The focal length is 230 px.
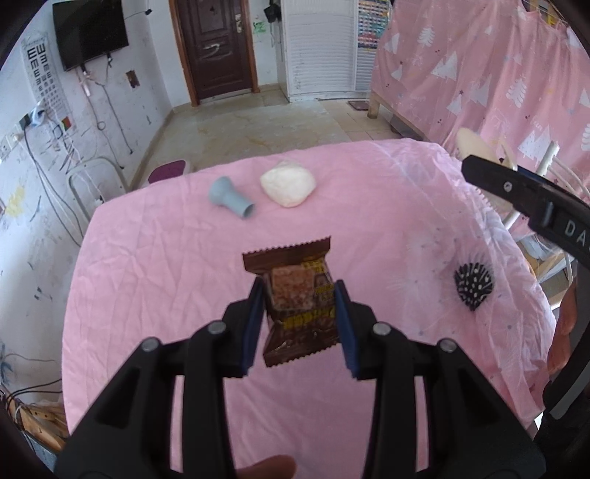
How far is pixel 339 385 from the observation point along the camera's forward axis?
0.434 feet

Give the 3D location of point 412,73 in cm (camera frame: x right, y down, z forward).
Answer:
(82.1, -114.2, 118.1)

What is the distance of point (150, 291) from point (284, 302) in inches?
6.35

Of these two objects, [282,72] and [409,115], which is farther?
[282,72]

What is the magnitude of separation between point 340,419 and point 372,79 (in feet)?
7.21

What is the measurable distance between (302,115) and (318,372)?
2188 mm

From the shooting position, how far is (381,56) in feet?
4.52

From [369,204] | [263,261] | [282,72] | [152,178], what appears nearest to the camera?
[263,261]

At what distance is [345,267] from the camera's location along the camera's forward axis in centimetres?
19.1

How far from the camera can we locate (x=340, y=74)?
2.02 meters

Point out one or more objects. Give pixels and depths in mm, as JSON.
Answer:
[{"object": "brown snack wrapper", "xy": [297, 299], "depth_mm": 102}, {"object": "crumpled white tissue wad", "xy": [288, 185], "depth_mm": 223}, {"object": "pink-covered bench", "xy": [155, 280], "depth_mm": 189}]

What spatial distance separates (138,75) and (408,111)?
2.42 metres

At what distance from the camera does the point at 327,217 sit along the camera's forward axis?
0.23 m

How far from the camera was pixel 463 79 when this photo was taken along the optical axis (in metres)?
0.83

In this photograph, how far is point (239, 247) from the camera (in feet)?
0.69

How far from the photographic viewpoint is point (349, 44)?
68.01 inches

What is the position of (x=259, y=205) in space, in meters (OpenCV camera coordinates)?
(-0.042, -0.029, 0.241)

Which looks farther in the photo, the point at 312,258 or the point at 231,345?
the point at 312,258
